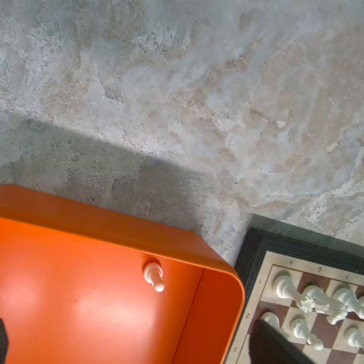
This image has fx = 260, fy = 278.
[request] Going by depth from the camera, is the orange tray near (83, 215) the nearer one relative to the spot at pixel (271, 266)? Return a boolean.
[reply] true
[request] closer to camera: the spot at pixel (194, 266) or the spot at pixel (342, 198)?
[reply] the spot at pixel (194, 266)
[request] What distance is the spot at pixel (208, 213) from the camera at?
[reply] 22.3 centimetres
[request] How far away from the viewer does the spot at pixel (231, 47) sit?
[reply] 20.6 centimetres
[request] I need the actual distance from the orange tray near (83, 215) to the spot at pixel (194, 266), not the on-screen one.
[reply] 10.8 centimetres
[request] Give me the depth of the spot at pixel (235, 168).
[reply] 22.5 centimetres
[request] quick q: the spot at pixel (153, 153) under 30 centimetres from the cam? Return a boolean.
[reply] true
